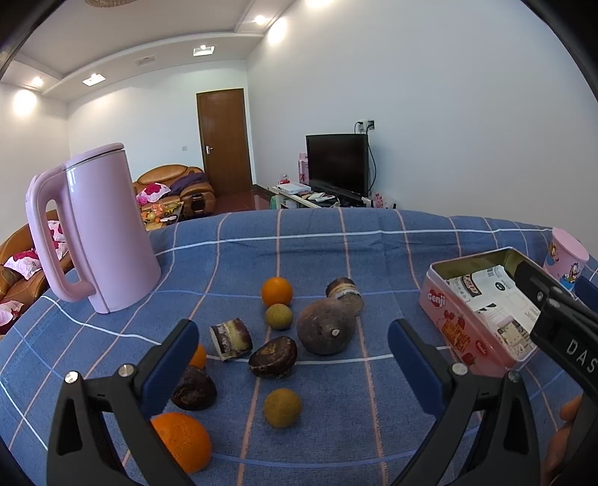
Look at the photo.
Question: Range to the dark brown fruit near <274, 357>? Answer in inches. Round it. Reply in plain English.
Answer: The dark brown fruit near <274, 357> is at a depth of 6 in.

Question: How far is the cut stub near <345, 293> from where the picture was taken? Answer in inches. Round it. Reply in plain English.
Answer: The camera sees the cut stub near <345, 293> at a depth of 8 in.

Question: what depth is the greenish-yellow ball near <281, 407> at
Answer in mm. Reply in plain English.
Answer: Measured from the camera, the greenish-yellow ball near <281, 407> is 127 mm away.

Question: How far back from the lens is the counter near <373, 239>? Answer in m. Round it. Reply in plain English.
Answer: The depth of the counter near <373, 239> is 0.30 m.

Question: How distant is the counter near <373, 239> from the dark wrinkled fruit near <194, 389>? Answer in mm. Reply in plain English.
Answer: Going straight from the dark wrinkled fruit near <194, 389> to the counter near <373, 239> covers 269 mm.

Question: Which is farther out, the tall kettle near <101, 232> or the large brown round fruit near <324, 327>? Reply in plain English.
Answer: Looking at the tall kettle near <101, 232> and the large brown round fruit near <324, 327>, the one further back is the tall kettle.

